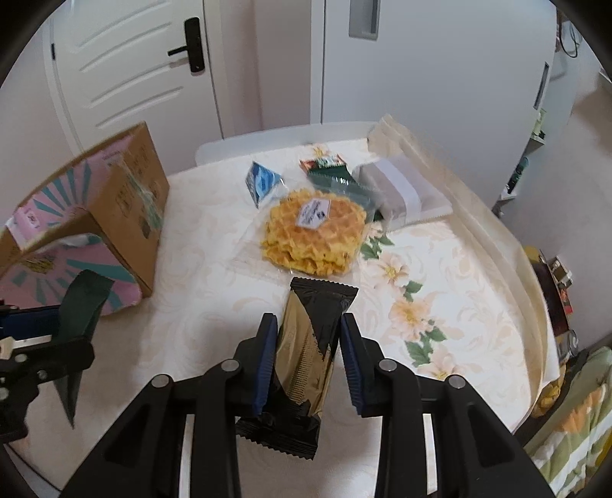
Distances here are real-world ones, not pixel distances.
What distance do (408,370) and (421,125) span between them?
0.453 metres

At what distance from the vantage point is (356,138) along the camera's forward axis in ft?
1.022

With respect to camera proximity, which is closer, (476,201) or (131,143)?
(131,143)

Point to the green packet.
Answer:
(82, 303)

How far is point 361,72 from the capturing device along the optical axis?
25.4cm

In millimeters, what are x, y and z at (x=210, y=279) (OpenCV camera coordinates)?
(-81, 15, 187)

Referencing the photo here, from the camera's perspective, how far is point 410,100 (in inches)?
12.04

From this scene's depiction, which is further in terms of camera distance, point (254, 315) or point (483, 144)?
point (483, 144)

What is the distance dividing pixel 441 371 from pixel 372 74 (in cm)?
37.9

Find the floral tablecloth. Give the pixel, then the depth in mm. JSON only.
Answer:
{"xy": [440, 268], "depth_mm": 192}

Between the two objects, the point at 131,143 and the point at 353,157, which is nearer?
the point at 131,143

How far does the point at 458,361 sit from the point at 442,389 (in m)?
0.112

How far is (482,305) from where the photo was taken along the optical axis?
0.168 m

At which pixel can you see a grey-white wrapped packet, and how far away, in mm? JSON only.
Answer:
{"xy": [398, 192], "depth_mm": 207}

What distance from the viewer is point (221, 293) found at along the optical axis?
0.588 feet

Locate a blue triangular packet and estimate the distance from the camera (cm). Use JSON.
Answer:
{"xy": [264, 182], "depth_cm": 23.8}

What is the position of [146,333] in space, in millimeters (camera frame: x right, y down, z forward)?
(-132, 60, 155)

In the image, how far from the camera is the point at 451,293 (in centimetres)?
17.8

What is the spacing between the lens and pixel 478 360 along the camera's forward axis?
0.459 ft

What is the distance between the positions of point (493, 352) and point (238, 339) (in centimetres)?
21.1

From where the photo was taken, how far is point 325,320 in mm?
116
